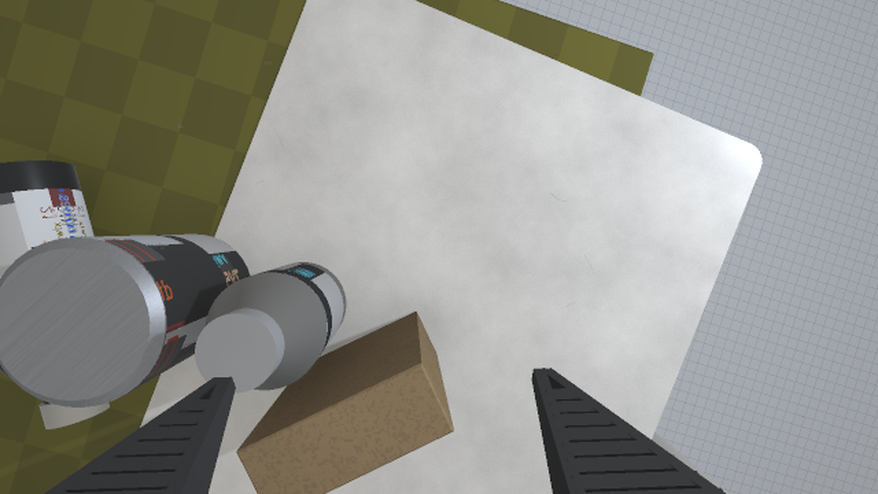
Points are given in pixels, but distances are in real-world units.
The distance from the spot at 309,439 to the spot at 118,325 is 8.4 cm.
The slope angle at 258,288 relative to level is 63°.
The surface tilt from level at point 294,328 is 63°.
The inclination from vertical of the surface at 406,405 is 90°.
